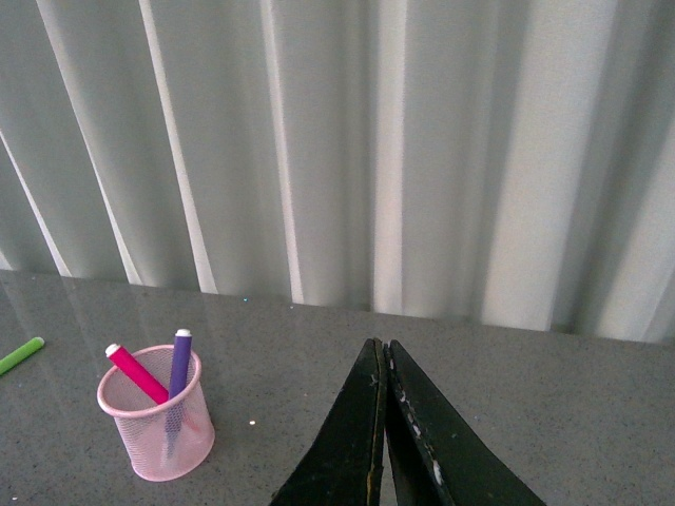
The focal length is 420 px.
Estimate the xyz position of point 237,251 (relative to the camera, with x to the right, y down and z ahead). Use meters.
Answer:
(-0.161, -0.011, 0.679)

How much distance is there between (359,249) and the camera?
0.641 m

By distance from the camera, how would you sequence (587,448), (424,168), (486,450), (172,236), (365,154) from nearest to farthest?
(486,450) → (587,448) → (424,168) → (365,154) → (172,236)

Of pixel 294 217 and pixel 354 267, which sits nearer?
pixel 294 217

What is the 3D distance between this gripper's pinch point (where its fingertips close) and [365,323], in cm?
52.4

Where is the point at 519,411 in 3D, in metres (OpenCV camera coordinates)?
(0.199, 0.168, 0.455)

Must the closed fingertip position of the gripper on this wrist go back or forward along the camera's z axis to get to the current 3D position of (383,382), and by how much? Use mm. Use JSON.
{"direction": "back", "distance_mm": 19}

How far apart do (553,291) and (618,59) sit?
0.279 meters

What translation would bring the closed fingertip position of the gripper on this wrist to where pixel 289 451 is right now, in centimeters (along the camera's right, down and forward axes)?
(-5.6, 17.3, 32.1)

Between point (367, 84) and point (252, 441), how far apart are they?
1.432ft

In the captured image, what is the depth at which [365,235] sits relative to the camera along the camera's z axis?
627 millimetres

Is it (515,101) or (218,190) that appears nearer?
(515,101)

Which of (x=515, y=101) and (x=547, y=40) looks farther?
(x=515, y=101)

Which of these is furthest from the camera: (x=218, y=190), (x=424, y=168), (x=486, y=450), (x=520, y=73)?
(x=218, y=190)

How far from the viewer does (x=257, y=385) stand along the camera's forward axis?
20.08 inches

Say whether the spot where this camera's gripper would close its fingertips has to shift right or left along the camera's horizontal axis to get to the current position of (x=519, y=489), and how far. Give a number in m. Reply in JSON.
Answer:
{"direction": "right", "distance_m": 0.018}

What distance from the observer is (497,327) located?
0.597 meters

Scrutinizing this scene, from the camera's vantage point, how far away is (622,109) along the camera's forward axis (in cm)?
47.2

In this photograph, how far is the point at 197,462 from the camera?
0.409m

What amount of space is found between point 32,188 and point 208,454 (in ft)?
1.798

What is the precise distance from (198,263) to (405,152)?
0.381 meters

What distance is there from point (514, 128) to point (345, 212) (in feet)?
0.806

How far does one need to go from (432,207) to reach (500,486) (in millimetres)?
505

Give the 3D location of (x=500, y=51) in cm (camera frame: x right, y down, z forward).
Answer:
(17.7, -22.5, 45.2)

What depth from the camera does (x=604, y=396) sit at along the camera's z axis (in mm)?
469

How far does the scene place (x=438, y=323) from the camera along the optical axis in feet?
2.009

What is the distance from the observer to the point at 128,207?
26.08 inches
